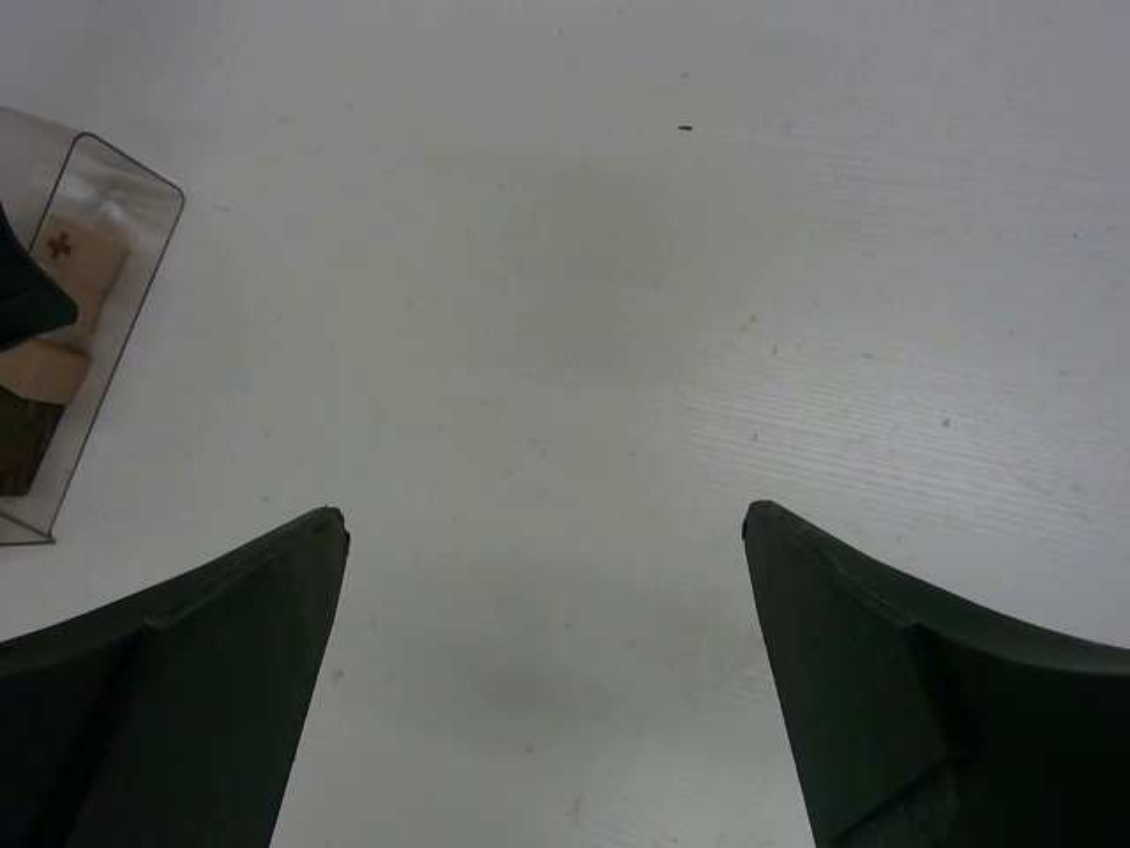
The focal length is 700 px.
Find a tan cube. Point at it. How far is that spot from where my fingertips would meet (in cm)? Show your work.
Where the fingertips would meet: at (543, 519), depth: about 14.9 cm
Tan cube: at (45, 371), depth: about 39.0 cm
Ahead = object depth - fingertip depth = 39.0 - 14.9 = 24.1 cm
Right of the fingertips: about -29.1 cm
Down from the fingertips: about -5.2 cm
Distance = sqrt(ahead^2 + right^2 + down^2) = sqrt(24.1^2 + (-29.1)^2 + (-5.2)^2) = 38.1 cm
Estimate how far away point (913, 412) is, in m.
0.325
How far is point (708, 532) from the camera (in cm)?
33.6
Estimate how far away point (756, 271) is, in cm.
34.7
